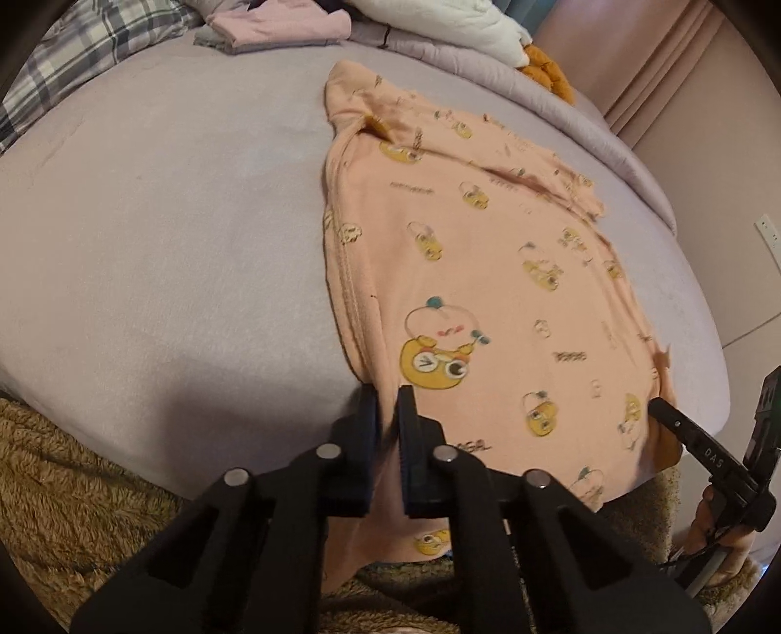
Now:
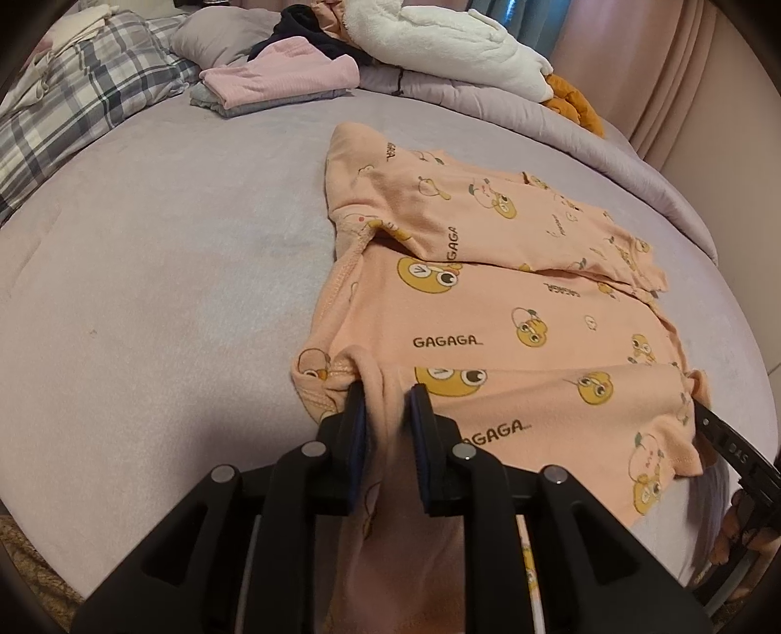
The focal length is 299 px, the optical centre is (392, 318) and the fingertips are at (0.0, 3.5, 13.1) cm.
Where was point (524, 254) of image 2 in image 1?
[473, 156]
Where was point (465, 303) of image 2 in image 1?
[426, 173]
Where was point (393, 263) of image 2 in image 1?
[377, 143]
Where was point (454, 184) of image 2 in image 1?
[424, 108]
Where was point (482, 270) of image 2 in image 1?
[438, 158]
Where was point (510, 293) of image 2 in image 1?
[459, 175]
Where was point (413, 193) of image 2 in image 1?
[392, 107]
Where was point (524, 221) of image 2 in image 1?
[477, 141]
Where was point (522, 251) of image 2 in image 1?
[471, 155]
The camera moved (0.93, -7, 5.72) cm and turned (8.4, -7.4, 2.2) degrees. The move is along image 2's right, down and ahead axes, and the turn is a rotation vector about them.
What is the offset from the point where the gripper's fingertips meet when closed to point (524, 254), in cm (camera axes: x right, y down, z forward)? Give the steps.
Same point in image 1: (473, 156)
Lens distortion: too large to triangulate
Estimated depth: about 18.4 cm
Right of the camera: about 8.9 cm
Down from the camera: about -4.3 cm
From the fingertips = (right, down, depth) - fingertips = (8.9, -4.3, 18.4) - (0.0, 3.5, 13.1) = (8.9, -7.8, 5.3) cm
Between the fingers? no
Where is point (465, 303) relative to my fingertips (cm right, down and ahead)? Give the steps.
Same point in image 1: (426, 173)
Lens distortion: too large to triangulate
Estimated depth: about 15.2 cm
Right of the camera = (x - centre x) * depth / focal length = (465 - 392) * 15.2 / 299 = 3.7 cm
Down from the camera = (y - centre y) * depth / focal length = (303 - 318) * 15.2 / 299 = -0.8 cm
From the fingertips = (right, down, depth) - fingertips = (3.7, -0.8, 15.2) - (0.0, 3.5, 13.1) = (3.7, -4.3, 2.1) cm
Between the fingers? no
